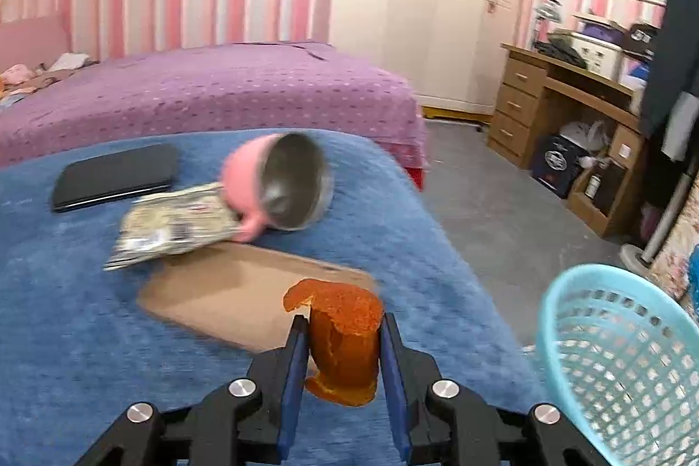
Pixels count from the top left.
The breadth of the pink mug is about 9.2 cm.
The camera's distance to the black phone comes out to 31.3 cm.
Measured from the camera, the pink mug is 30.1 cm away.
